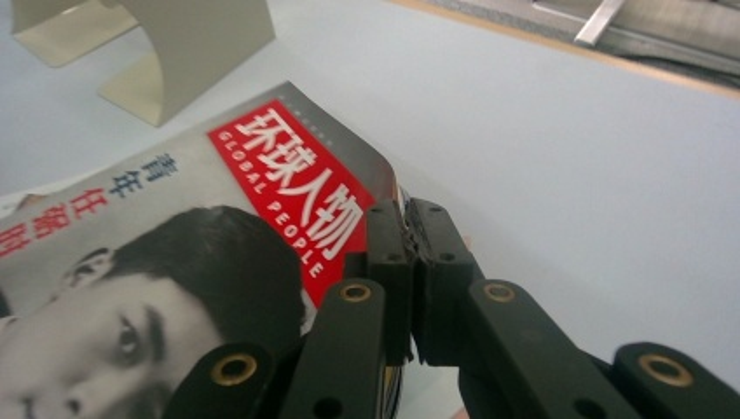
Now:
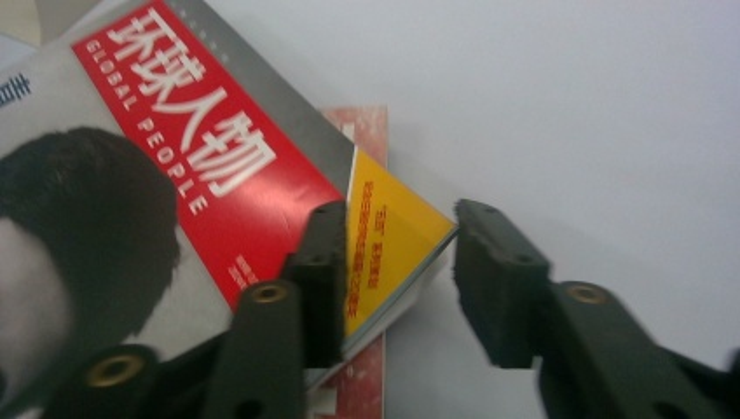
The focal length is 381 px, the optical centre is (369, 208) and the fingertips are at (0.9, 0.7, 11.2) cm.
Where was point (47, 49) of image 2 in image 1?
[187, 135]
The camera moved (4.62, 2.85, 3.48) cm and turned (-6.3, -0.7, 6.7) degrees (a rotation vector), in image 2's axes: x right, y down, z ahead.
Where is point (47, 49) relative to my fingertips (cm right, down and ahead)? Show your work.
Same point in image 1: (187, 135)
Lens distortion: small
Corrected for the turn = (187, 135) rotated by (6.3, 0.7, -6.7) degrees = (178, 113)
Disparity in x = 178 − 47 = 131 px
Pixels from centre = 178 − 369 = -191 px
Depth = (focal length × move right − pixels from centre × move ahead) / disparity = (381 × 4.62 − (-191) × 3.48) / 131 = (1760.22 − (-664.68)) / 131 = 2424.9 / 131 = 18.5 cm
Right of the camera ≈ -15.8 cm
Down from the camera ≈ -7.8 cm
From the fingertips = (right, down, depth) − fingertips = (-15.8, -7.8, 18.5) − (0.9, 0.7, 11.2) = (-16.7, -8.5, 7.3) cm
Would the fingertips close on that exact spot? no
